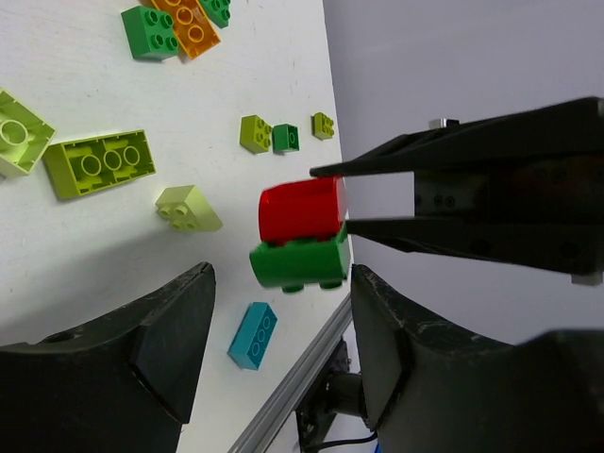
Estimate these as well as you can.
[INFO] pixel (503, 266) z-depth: 71.0 cm
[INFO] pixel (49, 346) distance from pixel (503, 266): 78.6 cm
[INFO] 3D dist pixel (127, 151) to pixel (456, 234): 21.8 cm
